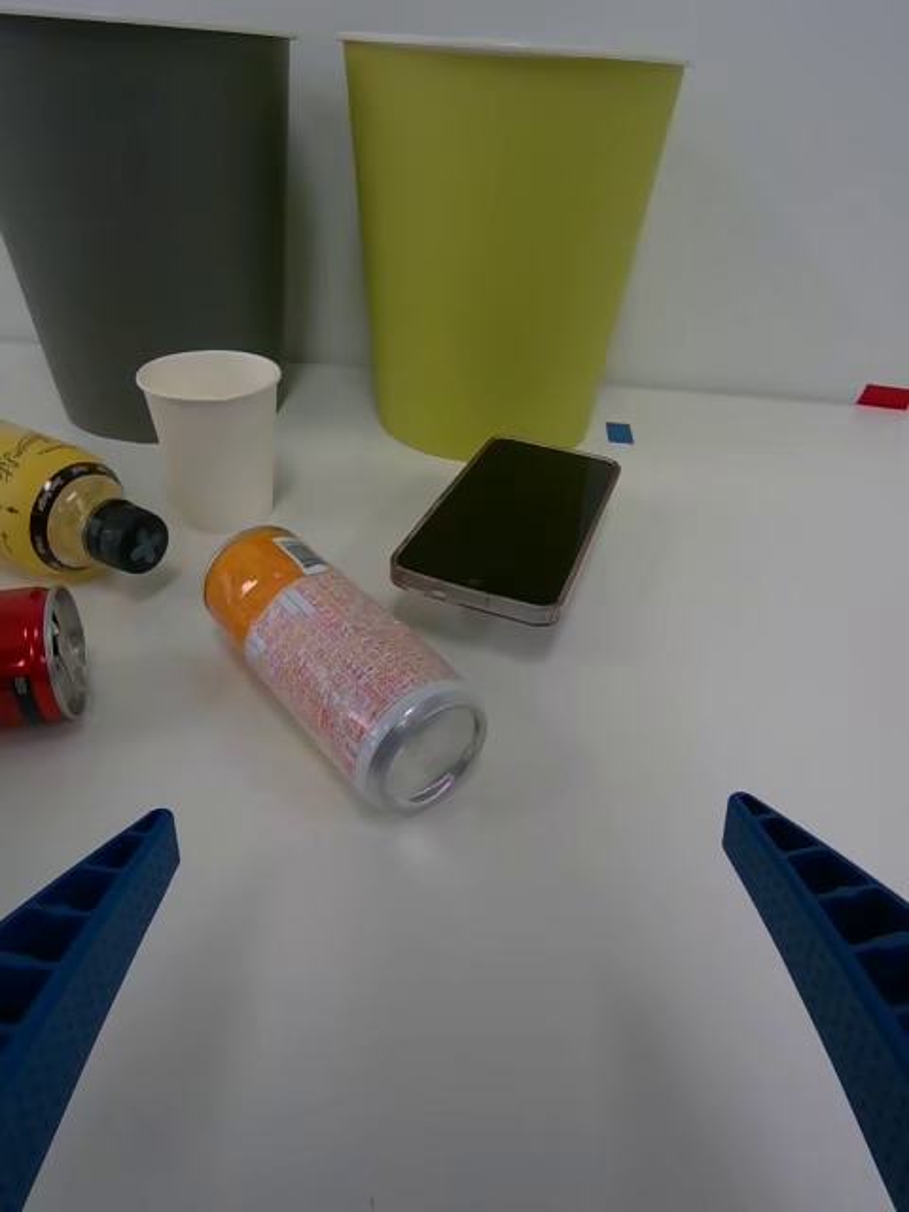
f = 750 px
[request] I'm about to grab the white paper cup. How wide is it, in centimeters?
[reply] 5.8 cm
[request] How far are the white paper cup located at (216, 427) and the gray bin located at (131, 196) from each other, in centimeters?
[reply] 15.7 cm
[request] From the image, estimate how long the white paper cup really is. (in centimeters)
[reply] 10.0 cm
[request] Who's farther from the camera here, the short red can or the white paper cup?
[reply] the white paper cup
